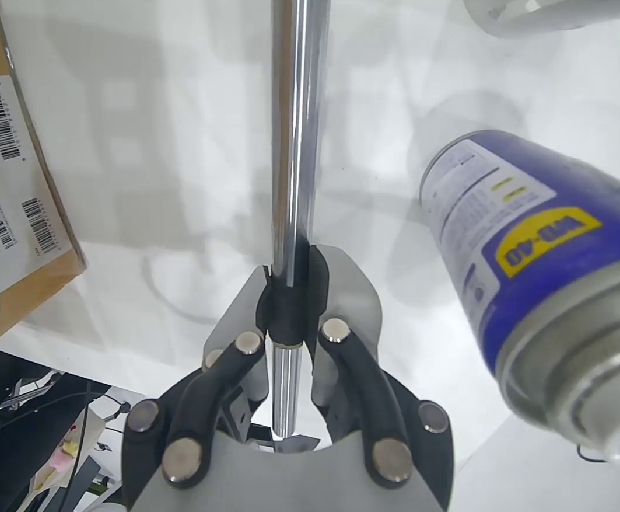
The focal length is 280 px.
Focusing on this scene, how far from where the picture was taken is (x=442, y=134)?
0.363 feet

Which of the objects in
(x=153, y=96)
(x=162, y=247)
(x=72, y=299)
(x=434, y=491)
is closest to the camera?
(x=434, y=491)

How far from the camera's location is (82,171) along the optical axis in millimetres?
150

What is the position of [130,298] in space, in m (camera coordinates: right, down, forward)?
(-0.133, 0.032, 0.203)

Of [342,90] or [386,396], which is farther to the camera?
[342,90]

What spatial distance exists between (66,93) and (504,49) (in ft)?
0.624

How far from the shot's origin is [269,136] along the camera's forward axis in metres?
0.122

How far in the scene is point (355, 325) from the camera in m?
0.089

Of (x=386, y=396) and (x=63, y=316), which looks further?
(x=63, y=316)

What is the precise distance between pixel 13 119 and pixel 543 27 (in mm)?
222

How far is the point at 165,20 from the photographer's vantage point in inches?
4.07

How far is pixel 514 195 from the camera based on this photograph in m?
0.062

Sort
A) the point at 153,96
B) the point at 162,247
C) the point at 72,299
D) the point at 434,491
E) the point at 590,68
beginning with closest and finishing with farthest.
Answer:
the point at 434,491
the point at 590,68
the point at 153,96
the point at 162,247
the point at 72,299

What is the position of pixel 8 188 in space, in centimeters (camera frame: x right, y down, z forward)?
(-15.6, -3.4, 13.2)

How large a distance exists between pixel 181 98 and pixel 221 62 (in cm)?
2.6

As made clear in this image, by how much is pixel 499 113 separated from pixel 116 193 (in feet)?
0.620

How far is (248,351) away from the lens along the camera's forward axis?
0.081 metres

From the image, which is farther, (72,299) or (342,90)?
(72,299)

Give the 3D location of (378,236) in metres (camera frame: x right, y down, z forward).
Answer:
(0.033, -0.009, 0.140)

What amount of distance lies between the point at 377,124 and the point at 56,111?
0.525 ft

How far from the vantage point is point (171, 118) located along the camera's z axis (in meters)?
0.125

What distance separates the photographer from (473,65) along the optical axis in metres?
0.096

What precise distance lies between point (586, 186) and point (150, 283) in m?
0.217
